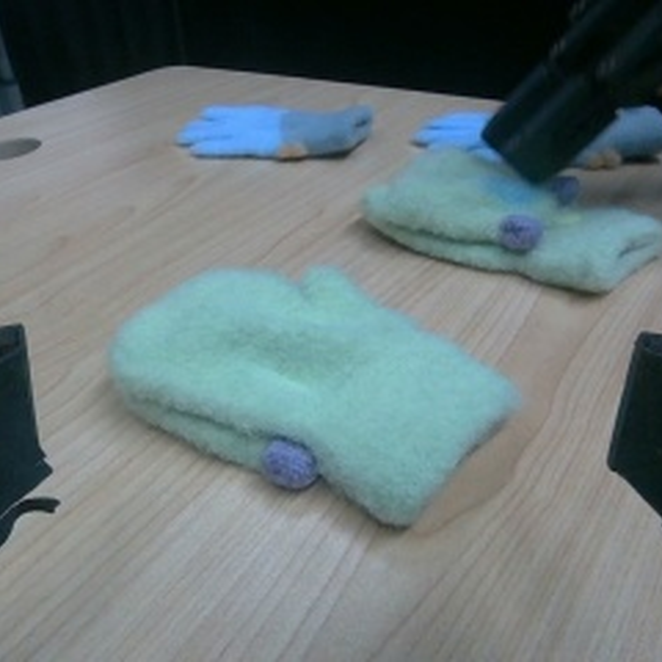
1. With y measured upward from the image's bottom edge, which of the fluffy light-blue shark-faced glove at column 260, row 131 or the green mitten at column 266, row 365 comes first when sorting by y ascending?
The green mitten.
2. A scan reads the image's pixels row by row starting from the bottom. Which does it reach first, the green mitten at column 266, row 365 or the fluffy light-blue shark-faced glove at column 260, row 131?
The green mitten.
3. Suppose you skip the fluffy light-blue shark-faced glove at column 260, row 131 except when it is nearer the camera than the green mitten at column 266, row 365. Do you skip the fluffy light-blue shark-faced glove at column 260, row 131?
Yes.
